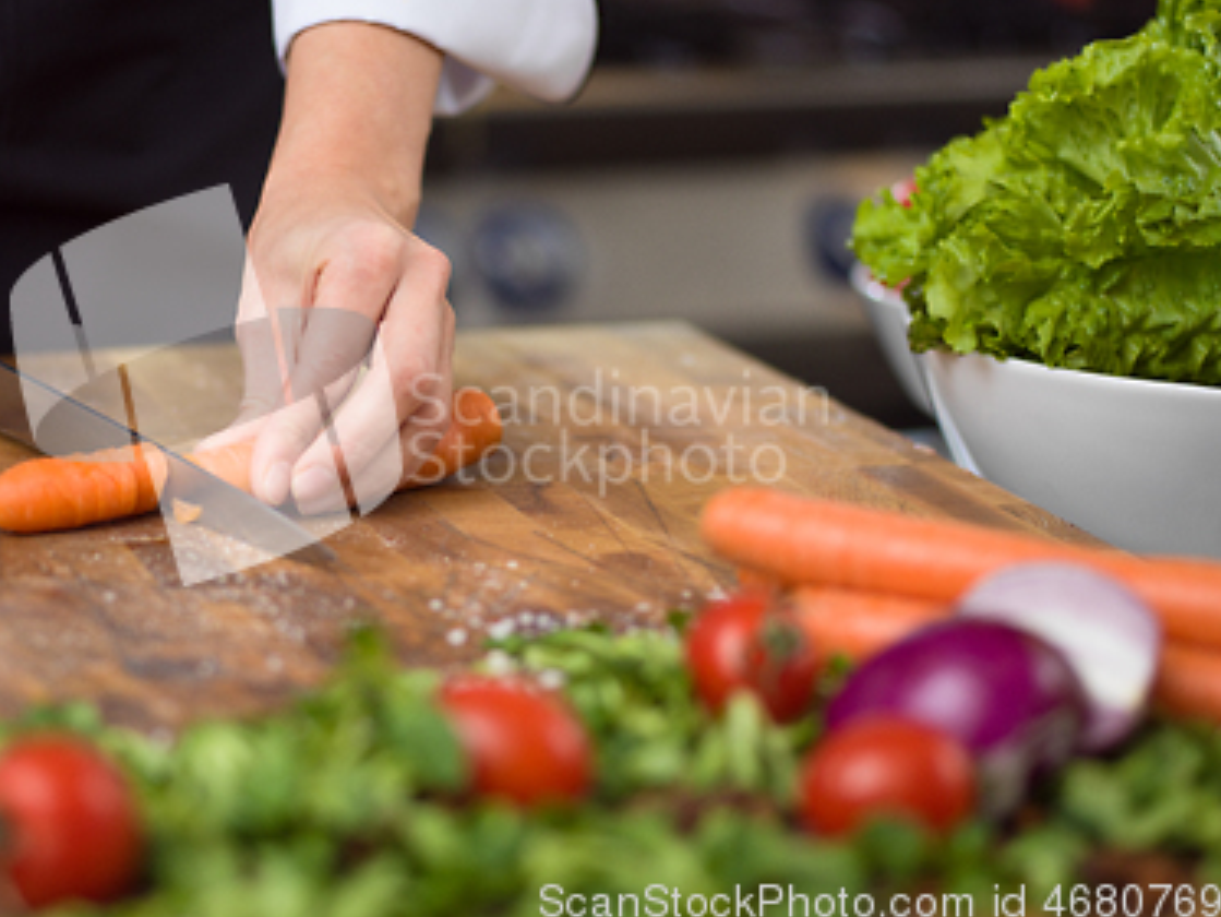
**Question:** Let me know the depth of the carrot at pixel (139, 486).
A: 125.0 cm
B: 74.4 cm
**Answer:** B

**Question:** How wide is the red onion at pixel (977, 699) from the gripper's point of view?
A: 3.1 cm
B: 5.8 cm
**Answer:** B

**Question:** distance camera the knife at pixel (67, 417)
A: 79.5 cm
B: 158.8 cm
**Answer:** A

